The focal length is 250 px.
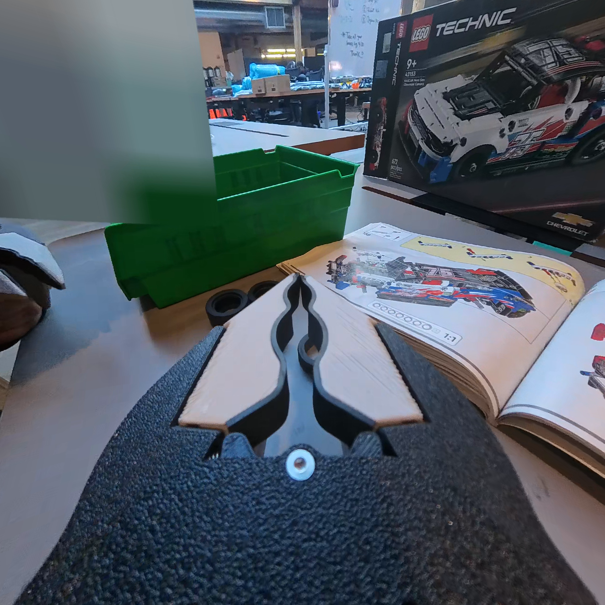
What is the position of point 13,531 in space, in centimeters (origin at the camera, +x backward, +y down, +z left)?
(-14.3, 12.9, 16.3)

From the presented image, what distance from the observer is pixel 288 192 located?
0.280 m

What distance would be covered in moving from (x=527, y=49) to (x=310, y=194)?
34.5 centimetres

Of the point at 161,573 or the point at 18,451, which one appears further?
the point at 18,451

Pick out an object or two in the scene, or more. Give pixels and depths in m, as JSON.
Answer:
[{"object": "open instruction book", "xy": [425, 294], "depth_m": 0.239}]

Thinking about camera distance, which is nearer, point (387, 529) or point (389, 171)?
point (387, 529)

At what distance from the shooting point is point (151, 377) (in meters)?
0.216

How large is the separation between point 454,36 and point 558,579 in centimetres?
59.7

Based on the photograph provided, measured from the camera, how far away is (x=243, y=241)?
287mm

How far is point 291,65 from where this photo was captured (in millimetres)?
3205

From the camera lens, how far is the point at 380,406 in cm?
6.8

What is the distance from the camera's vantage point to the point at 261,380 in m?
0.074

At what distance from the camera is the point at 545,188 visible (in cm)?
35.7

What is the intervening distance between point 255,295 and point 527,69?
1.510 feet

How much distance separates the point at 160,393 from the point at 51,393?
224 mm

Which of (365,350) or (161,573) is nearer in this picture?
(161,573)

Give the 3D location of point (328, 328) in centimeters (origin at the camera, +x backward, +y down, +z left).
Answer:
(-9.5, 1.0, -1.0)

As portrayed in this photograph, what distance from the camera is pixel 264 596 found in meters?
0.037
